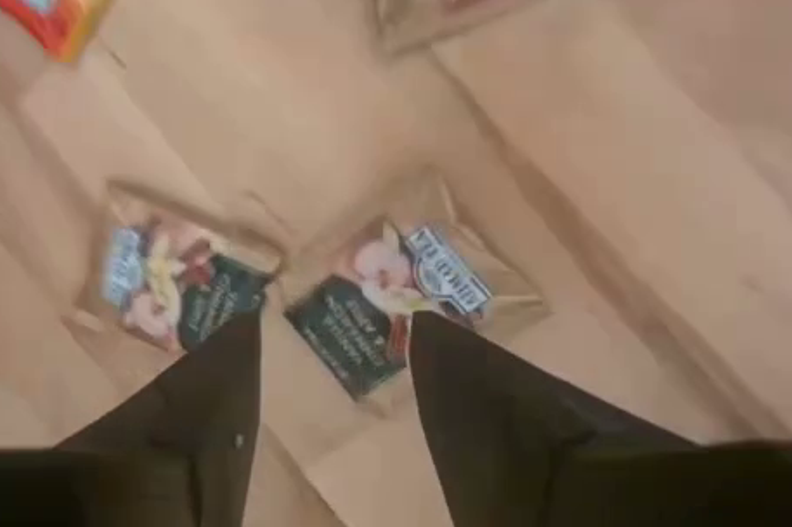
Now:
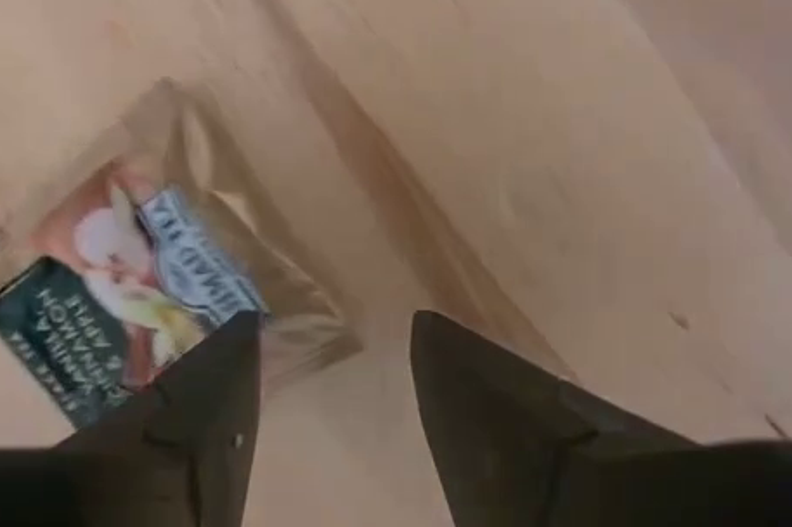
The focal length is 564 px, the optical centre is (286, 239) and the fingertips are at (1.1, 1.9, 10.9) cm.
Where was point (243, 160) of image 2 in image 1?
[464, 206]
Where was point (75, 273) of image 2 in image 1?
[354, 283]
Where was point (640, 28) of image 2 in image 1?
[713, 118]
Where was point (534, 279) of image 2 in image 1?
[655, 265]
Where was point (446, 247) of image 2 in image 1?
[599, 249]
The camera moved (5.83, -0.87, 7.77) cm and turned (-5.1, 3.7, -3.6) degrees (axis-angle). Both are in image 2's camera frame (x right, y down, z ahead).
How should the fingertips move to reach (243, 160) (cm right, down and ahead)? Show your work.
In image 1: (464, 206)
Lens distortion: small
With the camera's turn undone = (464, 206) rotated by (5.1, -3.7, 3.6) degrees = (429, 166)
Disparity in x = 429 - 243 = 186 px
Pixels from centre = 429 - 286 = 143 px
Depth = (focal length × move right - pixels from centre × move ahead) / disparity = (564 × 5.83 - 143 × 7.77) / 186 = (3288.12 - 1111.11) / 186 = 2177.01 / 186 = 11.7 cm
Right of the camera = (x - centre x) × depth / focal length = (243 - 286) × 11.7 / 564 = -0.9 cm
Down from the camera = (y - centre y) × depth / focal length = (160 - 239) × 11.7 / 564 = -1.6 cm
Offset = (right, down, depth) - fingertips = (-0.9, -1.6, 11.7) - (1.1, 1.9, 10.9) = (-2.0, -3.5, 0.8) cm
Between the fingers? no
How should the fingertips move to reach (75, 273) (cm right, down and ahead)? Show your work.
In image 1: (354, 283)
Lens distortion: small
With the camera's turn undone = (354, 283) rotated by (5.1, -3.7, 3.6) degrees = (316, 236)
Disparity in x = 316 - 75 = 241 px
Pixels from centre = 316 - 286 = 30 px
Depth = (focal length × move right - pixels from centre × move ahead) / disparity = (564 × 5.83 - 30 × 7.77) / 241 = (3288.12 - 233.1) / 241 = 3055.02 / 241 = 12.7 cm
Right of the camera = (x - centre x) × depth / focal length = (75 - 286) × 12.7 / 564 = -4.8 cm
Down from the camera = (y - centre y) × depth / focal length = (273 - 239) × 12.7 / 564 = 0.8 cm
Offset = (right, down, depth) - fingertips = (-4.8, 0.8, 12.7) - (1.1, 1.9, 10.9) = (-5.9, -1.1, 1.8) cm
Between the fingers? no
